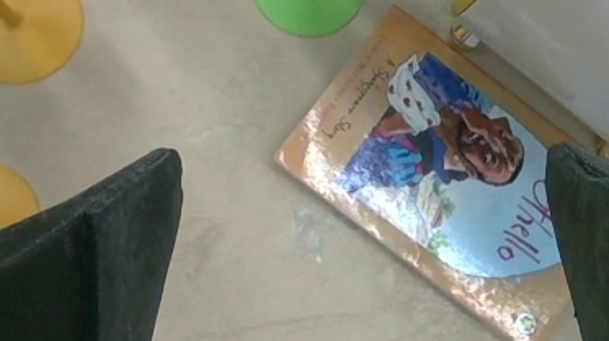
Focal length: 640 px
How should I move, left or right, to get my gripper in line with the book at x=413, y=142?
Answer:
Right!
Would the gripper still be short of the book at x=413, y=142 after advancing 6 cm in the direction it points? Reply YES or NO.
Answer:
YES.
